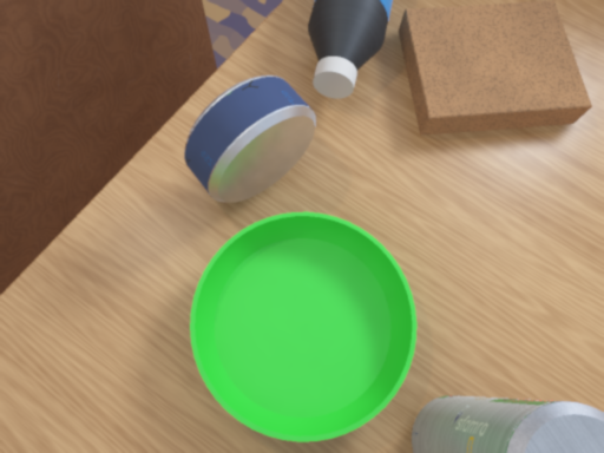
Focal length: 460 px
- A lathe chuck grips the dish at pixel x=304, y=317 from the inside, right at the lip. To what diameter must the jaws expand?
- 13 cm.
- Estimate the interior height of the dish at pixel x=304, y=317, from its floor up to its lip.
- 2 cm.
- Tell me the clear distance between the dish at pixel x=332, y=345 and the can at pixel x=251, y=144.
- 2 cm.
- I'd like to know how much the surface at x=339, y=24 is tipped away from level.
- 31°.
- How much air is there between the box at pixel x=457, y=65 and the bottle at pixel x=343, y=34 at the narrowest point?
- 1 cm.
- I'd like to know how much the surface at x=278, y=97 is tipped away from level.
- 28°.
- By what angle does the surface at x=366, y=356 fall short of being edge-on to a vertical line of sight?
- 90°.
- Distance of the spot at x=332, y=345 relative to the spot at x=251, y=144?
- 13 cm.
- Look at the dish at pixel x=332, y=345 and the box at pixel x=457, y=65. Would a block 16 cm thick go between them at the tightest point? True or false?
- False.
